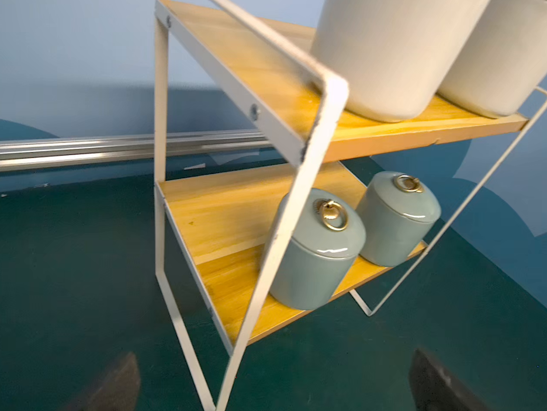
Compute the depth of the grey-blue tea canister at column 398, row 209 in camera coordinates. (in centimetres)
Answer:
27.7 centimetres
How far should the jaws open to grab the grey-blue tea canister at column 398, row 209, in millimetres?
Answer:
95 millimetres
